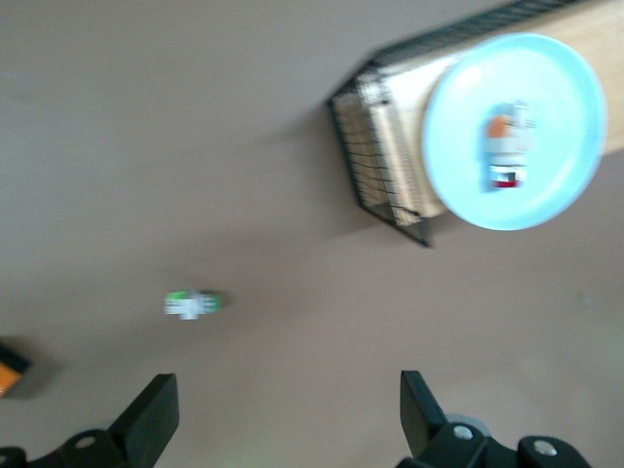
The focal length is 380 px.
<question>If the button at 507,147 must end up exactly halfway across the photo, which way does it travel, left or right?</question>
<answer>left</answer>
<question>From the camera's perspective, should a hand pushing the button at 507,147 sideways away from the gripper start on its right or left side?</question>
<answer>left</answer>
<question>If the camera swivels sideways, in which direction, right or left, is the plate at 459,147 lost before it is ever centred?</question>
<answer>left</answer>
